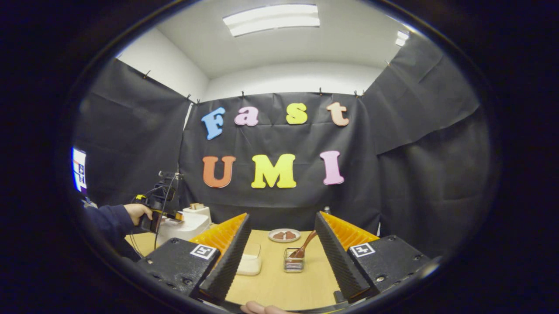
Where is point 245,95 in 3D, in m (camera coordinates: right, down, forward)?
(-0.351, -0.746, 1.264)

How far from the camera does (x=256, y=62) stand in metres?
1.842

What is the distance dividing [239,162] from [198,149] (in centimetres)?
44.0

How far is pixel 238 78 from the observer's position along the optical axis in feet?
6.266

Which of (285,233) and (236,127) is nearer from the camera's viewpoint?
(285,233)

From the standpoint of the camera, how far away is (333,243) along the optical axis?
8.7cm

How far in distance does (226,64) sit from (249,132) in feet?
6.144

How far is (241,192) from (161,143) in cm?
87.8

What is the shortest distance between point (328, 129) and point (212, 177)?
1.085 m

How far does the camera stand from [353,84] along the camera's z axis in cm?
159.9

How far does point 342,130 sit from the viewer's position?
1.107 m

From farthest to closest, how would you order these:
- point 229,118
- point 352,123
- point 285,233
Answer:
point 229,118 → point 352,123 → point 285,233

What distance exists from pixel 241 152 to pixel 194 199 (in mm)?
650

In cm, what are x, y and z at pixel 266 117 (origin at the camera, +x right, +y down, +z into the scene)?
(-12.1, -43.1, 121.2)

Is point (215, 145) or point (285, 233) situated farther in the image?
point (215, 145)

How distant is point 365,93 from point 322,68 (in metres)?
1.181

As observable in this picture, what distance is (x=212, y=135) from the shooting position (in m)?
1.185

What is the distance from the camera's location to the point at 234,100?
1.259 metres

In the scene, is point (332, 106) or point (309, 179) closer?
point (309, 179)

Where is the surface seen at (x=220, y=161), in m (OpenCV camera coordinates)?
(-0.513, 0.016, 1.130)

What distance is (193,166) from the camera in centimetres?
109.4

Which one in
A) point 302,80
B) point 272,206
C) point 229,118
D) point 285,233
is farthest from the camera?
point 302,80

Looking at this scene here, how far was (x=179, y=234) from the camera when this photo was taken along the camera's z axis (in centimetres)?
31.1
